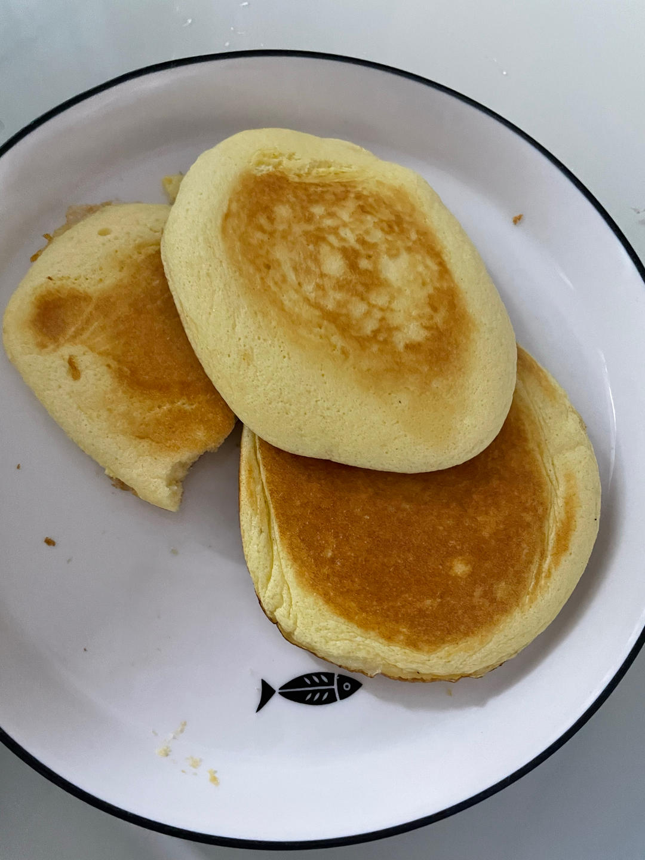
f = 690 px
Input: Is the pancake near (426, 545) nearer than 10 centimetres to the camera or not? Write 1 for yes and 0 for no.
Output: 0
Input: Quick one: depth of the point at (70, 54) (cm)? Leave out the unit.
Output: 21.2
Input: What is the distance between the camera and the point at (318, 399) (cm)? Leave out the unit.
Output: 16.9
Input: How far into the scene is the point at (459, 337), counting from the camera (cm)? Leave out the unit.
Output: 17.2
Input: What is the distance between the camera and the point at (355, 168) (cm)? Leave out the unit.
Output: 17.9
